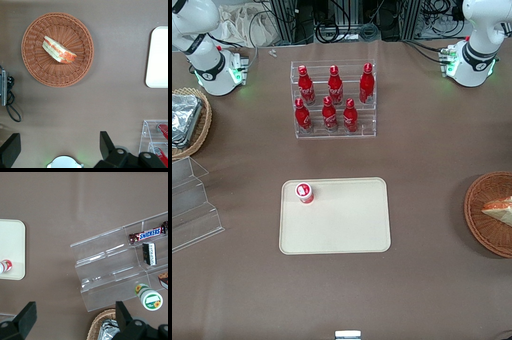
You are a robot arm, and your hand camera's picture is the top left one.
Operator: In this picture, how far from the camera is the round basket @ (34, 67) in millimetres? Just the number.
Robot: 577
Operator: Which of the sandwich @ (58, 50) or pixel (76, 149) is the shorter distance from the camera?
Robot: sandwich @ (58, 50)
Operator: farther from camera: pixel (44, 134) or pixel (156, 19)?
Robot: pixel (44, 134)
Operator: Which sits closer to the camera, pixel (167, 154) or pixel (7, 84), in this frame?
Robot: pixel (7, 84)
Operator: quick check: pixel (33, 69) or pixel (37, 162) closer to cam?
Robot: pixel (33, 69)
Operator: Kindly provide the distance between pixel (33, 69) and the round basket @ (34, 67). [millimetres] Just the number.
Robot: 14
